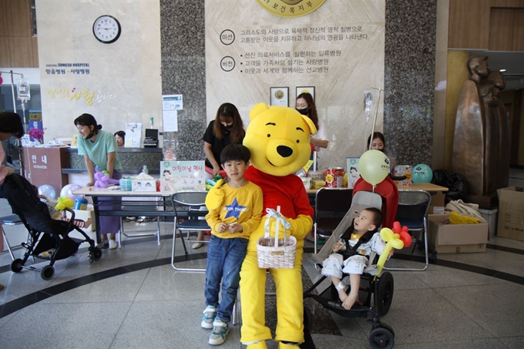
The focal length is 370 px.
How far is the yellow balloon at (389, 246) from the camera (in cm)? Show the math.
Edges: (383, 227), (379, 276)
Actual span ~ 29.0 cm
Span in pixels = sqrt((383 - 379)**2 + (276 - 227)**2) = 49 px
Distance = focal length * actual span / span in pixels = 370 * 29.0 / 49 = 219.0 cm
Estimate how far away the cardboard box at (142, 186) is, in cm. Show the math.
Edges: (131, 185), (156, 185)
Actual span ~ 25.8 cm
Span in pixels = 156 - 131 = 25 px
Distance = focal length * actual span / span in pixels = 370 * 25.8 / 25 = 381.8 cm
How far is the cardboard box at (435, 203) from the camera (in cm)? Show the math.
Edges: (434, 192), (434, 213)
Actual span ~ 25.7 cm
Span in pixels = 213 - 192 = 21 px
Distance = focal length * actual span / span in pixels = 370 * 25.7 / 21 = 452.8 cm
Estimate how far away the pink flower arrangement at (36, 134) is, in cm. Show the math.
Edges: (28, 133), (44, 133)
Actual span ~ 29.4 cm
Span in pixels = 44 - 28 = 16 px
Distance = focal length * actual span / span in pixels = 370 * 29.4 / 16 = 679.9 cm
